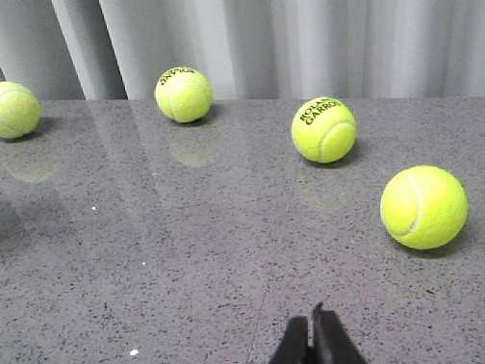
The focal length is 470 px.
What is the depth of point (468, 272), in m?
0.363
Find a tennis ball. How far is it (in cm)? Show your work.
Pixel: (424, 202)
Endpoints: (380, 207), (467, 207)
Span in pixels = 467 − 380 = 87 px
Real span ≈ 6.5 cm
Distance = focal length × real span / span in pixels = 470 × 6.5 / 87 = 35.1 cm
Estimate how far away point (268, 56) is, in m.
0.658
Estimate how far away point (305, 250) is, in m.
0.394
